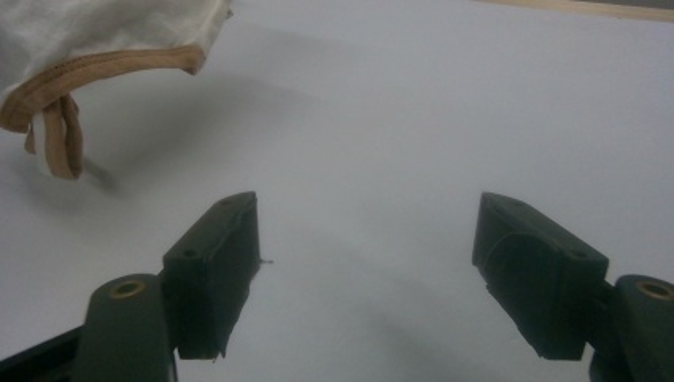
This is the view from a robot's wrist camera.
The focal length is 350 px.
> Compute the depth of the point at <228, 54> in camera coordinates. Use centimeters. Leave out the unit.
33.7
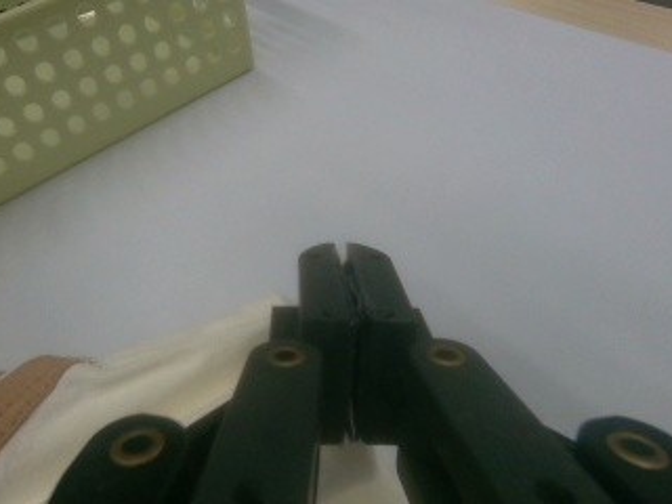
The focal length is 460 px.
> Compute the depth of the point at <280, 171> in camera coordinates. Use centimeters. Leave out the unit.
23.2
